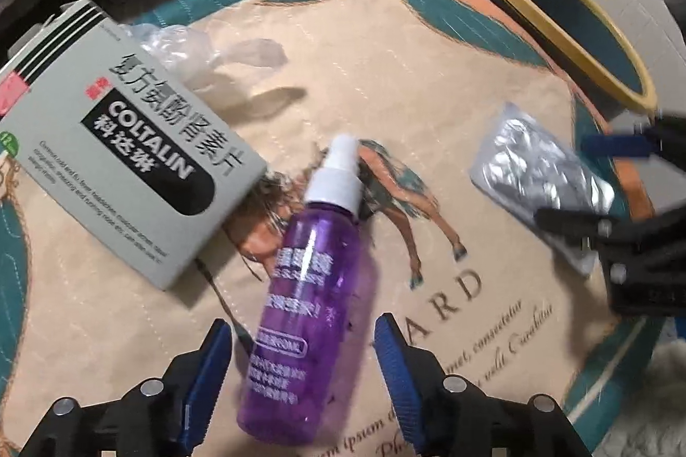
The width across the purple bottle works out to 2.9 centimetres.
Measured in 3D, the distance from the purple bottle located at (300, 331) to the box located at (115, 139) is 10.0 centimetres.
